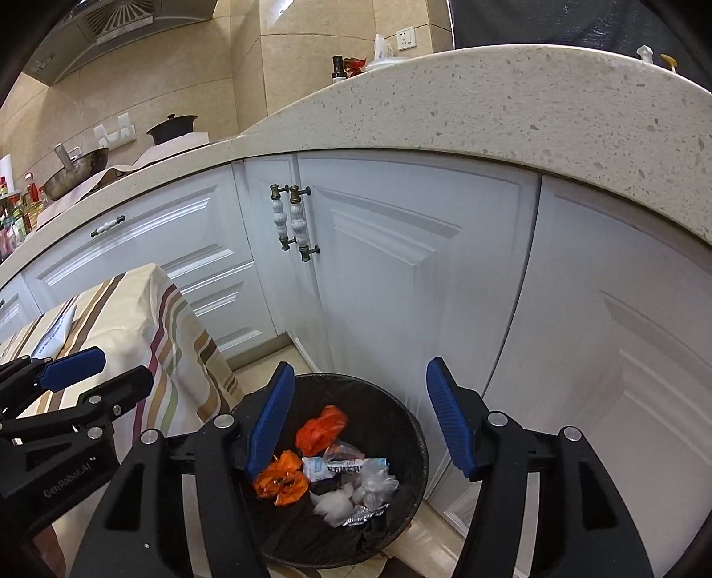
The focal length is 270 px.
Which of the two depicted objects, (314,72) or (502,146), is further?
(314,72)

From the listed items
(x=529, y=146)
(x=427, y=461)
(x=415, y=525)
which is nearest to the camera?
(x=529, y=146)

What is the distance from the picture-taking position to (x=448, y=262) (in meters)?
0.20

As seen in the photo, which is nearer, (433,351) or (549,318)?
(549,318)

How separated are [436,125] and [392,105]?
0.04 meters

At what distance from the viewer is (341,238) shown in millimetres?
336

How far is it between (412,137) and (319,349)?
56.4cm

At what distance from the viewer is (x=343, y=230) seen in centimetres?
32.3

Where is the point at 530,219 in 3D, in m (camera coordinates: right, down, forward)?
(0.098, -0.045, 0.130)

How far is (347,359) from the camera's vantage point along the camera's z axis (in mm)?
494

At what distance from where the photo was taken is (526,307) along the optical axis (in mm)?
155

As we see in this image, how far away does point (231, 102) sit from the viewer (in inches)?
35.58

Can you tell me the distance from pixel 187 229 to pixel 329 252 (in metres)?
0.51

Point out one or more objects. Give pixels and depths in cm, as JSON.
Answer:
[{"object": "white tissue wad", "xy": [333, 504], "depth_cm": 27.3}, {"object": "red plastic bag", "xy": [321, 428], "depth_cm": 34.9}, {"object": "printed packet", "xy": [342, 467], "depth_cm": 33.1}, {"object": "black trash bin", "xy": [414, 427], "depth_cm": 29.0}, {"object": "orange crumpled wrapper", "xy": [281, 482], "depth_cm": 30.6}]

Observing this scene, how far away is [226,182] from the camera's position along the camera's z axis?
24.94 inches

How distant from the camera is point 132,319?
0.24 meters

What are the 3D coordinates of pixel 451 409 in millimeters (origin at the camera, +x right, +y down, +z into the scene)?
(31, 37, 83)

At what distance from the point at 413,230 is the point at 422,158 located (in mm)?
63
